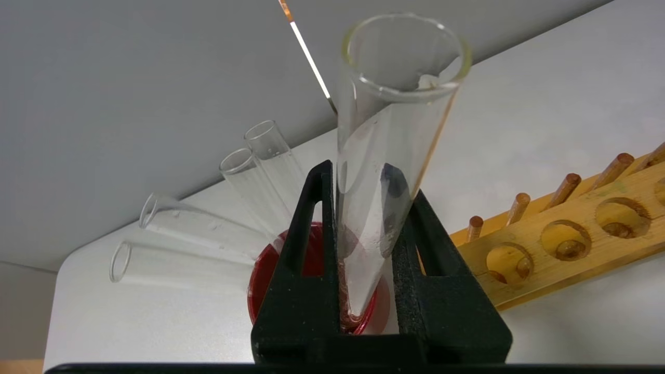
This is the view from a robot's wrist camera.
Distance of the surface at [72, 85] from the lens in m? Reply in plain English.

Estimated at 0.248 m.

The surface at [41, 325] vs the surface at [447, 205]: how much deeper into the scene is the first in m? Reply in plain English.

Estimated 0.118 m.

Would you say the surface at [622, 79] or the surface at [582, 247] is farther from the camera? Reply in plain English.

The surface at [622, 79] is further away.

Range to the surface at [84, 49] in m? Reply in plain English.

About 0.231 m from the camera.

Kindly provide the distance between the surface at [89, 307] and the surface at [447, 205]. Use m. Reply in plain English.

Just about 0.387 m.

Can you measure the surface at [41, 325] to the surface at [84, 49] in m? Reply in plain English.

Straight line: 0.363 m.

